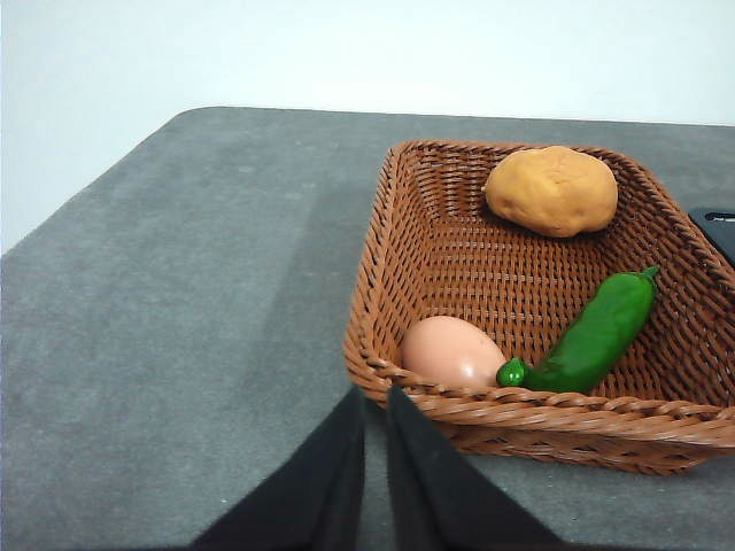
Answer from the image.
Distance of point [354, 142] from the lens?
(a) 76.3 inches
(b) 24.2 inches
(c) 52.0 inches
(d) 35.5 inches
(b) 24.2 inches

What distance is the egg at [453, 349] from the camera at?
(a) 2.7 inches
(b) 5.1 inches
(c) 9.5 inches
(c) 9.5 inches

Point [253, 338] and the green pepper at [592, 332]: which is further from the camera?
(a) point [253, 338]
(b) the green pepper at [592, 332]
(a) point [253, 338]

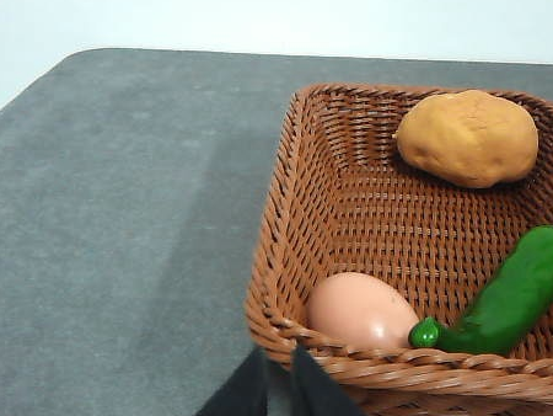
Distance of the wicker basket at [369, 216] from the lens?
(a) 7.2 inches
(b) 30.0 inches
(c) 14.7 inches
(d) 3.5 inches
(c) 14.7 inches

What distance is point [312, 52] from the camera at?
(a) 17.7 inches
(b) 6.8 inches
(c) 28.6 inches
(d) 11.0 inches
(c) 28.6 inches

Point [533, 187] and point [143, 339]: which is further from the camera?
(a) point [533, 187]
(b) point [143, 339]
(a) point [533, 187]

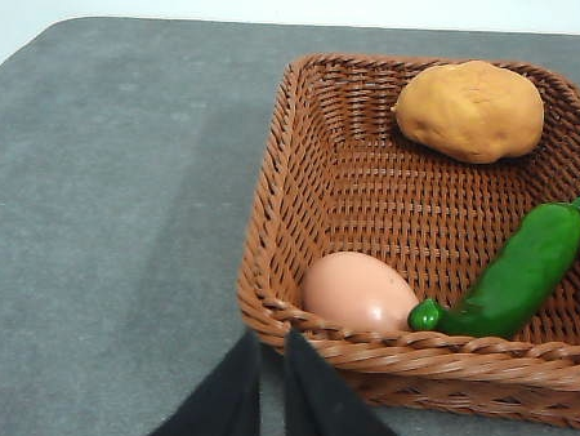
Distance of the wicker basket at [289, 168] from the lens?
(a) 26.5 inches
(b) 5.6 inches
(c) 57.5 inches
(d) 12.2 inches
(d) 12.2 inches

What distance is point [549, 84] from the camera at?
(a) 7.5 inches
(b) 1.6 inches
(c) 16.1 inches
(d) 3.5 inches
(c) 16.1 inches

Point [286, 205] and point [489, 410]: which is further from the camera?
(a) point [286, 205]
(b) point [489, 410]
(a) point [286, 205]

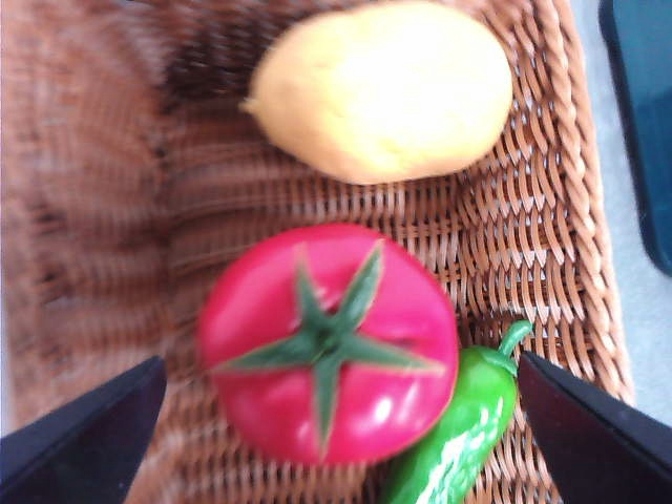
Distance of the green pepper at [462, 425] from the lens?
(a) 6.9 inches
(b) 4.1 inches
(a) 6.9 inches

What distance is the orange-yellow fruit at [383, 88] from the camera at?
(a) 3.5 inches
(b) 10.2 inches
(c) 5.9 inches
(c) 5.9 inches

